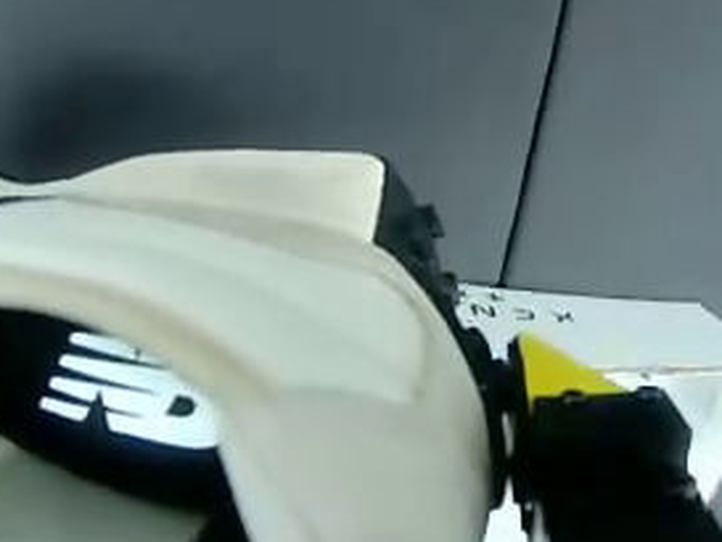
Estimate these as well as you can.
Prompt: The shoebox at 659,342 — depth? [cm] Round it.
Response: It's about 31 centimetres away.

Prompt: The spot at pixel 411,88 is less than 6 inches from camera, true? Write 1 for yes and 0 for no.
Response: 0

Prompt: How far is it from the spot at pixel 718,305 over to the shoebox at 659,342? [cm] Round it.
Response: Best guess: 12 centimetres.

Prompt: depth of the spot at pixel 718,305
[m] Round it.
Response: Around 0.38 metres.

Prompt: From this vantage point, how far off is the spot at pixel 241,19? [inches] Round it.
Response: The depth is 12 inches.

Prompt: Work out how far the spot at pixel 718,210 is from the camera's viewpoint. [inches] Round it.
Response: That's 14 inches.

